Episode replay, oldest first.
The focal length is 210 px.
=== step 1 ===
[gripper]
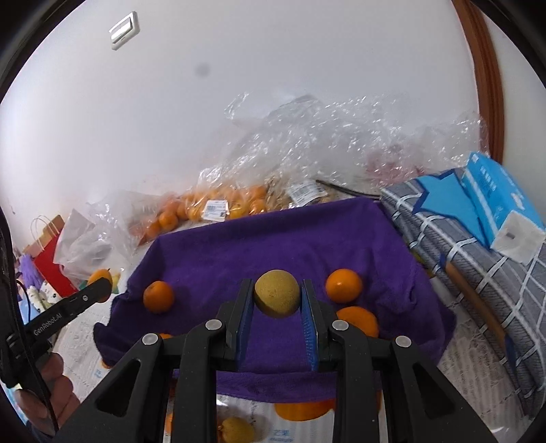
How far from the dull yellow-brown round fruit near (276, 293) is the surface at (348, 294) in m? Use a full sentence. The segment joining the surface at (348, 294) and the dull yellow-brown round fruit near (276, 293) has a length of 0.091 metres.
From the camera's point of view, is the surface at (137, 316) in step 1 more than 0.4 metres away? No
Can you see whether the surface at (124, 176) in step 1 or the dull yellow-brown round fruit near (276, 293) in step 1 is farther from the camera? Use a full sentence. Ranking the surface at (124, 176) in step 1 and the dull yellow-brown round fruit near (276, 293) in step 1 by depth, the farther comes out as the surface at (124, 176) in step 1.
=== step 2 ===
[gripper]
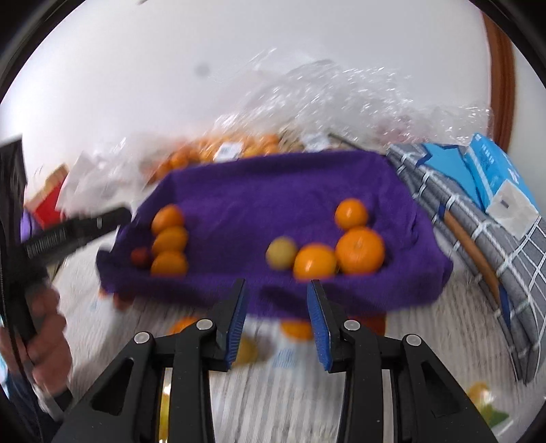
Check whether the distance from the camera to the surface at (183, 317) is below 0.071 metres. No
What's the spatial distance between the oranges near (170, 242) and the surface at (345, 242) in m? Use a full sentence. The surface at (345, 242) lies at a distance from the oranges near (170, 242) of about 0.168 metres.
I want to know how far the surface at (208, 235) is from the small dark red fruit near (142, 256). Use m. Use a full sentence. Measured point to point, the surface at (208, 235) and the small dark red fruit near (142, 256) are 0.083 metres apart.
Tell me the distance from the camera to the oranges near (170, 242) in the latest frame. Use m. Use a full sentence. The oranges near (170, 242) in the latest frame sits 0.197 metres from the camera.
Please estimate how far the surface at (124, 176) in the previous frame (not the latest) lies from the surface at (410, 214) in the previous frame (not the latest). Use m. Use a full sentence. The straight-line distance between the surface at (124, 176) in the previous frame (not the latest) and the surface at (410, 214) in the previous frame (not the latest) is 0.619 metres.
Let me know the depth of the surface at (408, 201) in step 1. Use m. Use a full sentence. The camera sees the surface at (408, 201) in step 1 at a depth of 0.198 metres.
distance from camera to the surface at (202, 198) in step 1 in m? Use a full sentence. The camera sees the surface at (202, 198) in step 1 at a depth of 0.391 metres.
